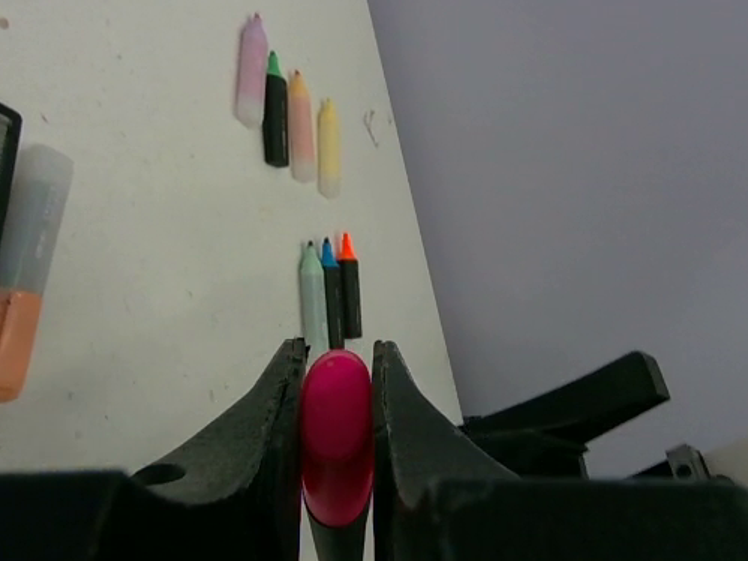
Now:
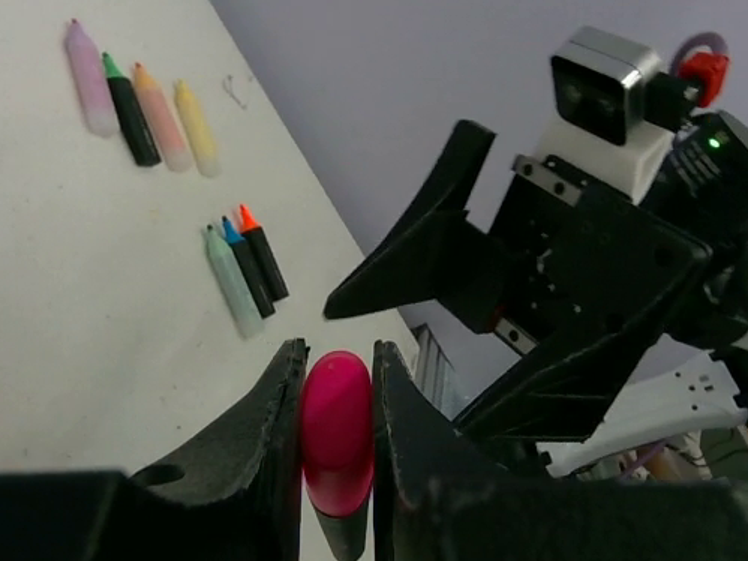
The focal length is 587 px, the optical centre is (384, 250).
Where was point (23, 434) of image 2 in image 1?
[74, 377]
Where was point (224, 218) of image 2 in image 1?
[326, 239]
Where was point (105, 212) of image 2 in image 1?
[223, 194]
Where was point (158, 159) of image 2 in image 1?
[285, 163]
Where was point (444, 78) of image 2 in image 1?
[578, 176]
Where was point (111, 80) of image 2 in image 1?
[270, 76]
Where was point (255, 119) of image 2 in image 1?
[382, 158]
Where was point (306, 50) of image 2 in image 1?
[450, 110]
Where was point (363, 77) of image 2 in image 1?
[497, 151]
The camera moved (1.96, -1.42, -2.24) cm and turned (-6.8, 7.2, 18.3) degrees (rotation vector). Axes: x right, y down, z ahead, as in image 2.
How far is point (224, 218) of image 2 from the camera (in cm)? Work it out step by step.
In image 1: (326, 239)
Lens distortion: small
Without the rotation = (326, 239) rotated by (6.8, -7.2, -18.3) degrees = (239, 200)
Parallax in y = 200 − 218 = -18 px
Pixels from centre = 200 − 250 = -50 px
Depth = (focal length × move down − pixels from centre × move ahead) / parallax = (587 × (-1.42) − (-50) × (-2.24)) / (-18) = (-833.54 − 112) / (-18) = -945.54 / (-18) = 52.5 cm
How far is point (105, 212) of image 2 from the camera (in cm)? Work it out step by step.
In image 1: (223, 194)
Lens distortion: small
Without the rotation = (223, 194) rotated by (6.8, -7.2, -18.3) degrees = (117, 189)
Parallax in y = 189 − 212 = -23 px
Pixels from centre = 189 − 250 = -61 px
Depth = (focal length × move down − pixels from centre × move ahead) / parallax = (587 × (-1.42) − (-61) × (-2.24)) / (-23) = (-833.54 − 136.64) / (-23) = -970.18 / (-23) = 42.2 cm
